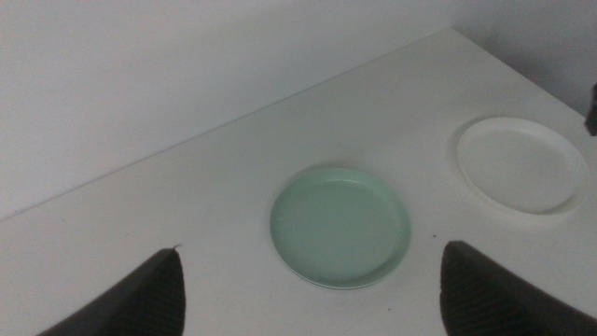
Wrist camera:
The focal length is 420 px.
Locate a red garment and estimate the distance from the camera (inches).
red garment not visible

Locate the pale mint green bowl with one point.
[340, 227]

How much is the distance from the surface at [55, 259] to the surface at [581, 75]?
38.2 inches

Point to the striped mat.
not in frame

